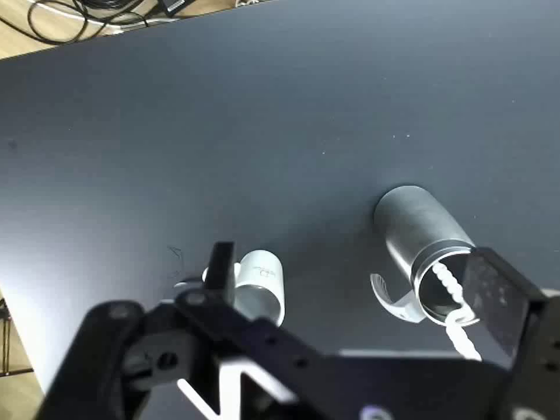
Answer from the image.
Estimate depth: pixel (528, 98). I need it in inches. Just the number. 23.3
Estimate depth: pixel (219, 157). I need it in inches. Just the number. 25.0
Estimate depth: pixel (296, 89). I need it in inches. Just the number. 23.7
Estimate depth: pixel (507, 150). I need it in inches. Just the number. 24.2
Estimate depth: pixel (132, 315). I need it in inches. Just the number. 4.2
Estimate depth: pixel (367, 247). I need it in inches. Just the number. 26.4
